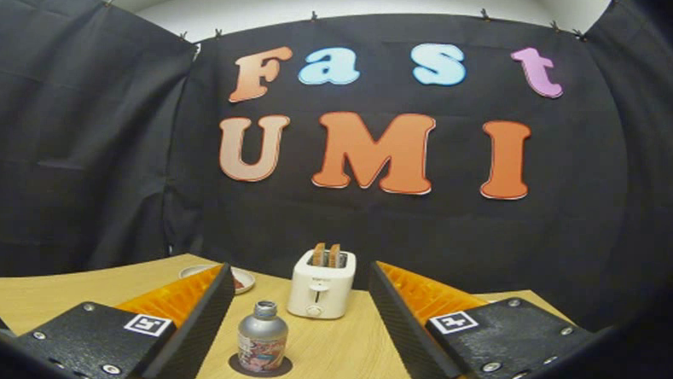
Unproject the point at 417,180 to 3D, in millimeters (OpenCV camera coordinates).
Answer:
(250, -28, 834)

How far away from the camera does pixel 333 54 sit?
2.975 feet

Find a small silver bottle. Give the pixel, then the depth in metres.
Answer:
(262, 338), 0.332 metres

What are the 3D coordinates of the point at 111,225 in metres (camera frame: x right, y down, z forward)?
(-0.783, 0.169, 0.747)

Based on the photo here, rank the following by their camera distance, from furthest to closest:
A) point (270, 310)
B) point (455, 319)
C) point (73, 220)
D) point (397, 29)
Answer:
point (397, 29)
point (73, 220)
point (270, 310)
point (455, 319)

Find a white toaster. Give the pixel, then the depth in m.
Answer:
[321, 283], 0.566 m

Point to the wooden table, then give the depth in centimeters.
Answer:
(337, 372), 38.6 centimeters

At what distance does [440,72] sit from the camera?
2.691ft

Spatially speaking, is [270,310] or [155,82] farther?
[155,82]

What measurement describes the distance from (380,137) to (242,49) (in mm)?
743

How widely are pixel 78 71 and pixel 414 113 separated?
1.16 meters

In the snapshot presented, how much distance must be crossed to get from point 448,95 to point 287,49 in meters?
0.64

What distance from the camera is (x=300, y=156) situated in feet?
3.06

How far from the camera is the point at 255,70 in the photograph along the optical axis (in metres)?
0.99

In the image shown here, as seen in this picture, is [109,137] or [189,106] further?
[189,106]

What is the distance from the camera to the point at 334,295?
573 mm

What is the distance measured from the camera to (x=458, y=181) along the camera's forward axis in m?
0.80

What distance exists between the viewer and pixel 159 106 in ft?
3.08

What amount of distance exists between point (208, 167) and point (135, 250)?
0.49 metres

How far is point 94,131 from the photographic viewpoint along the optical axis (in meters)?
0.66

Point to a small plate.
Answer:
(239, 276)
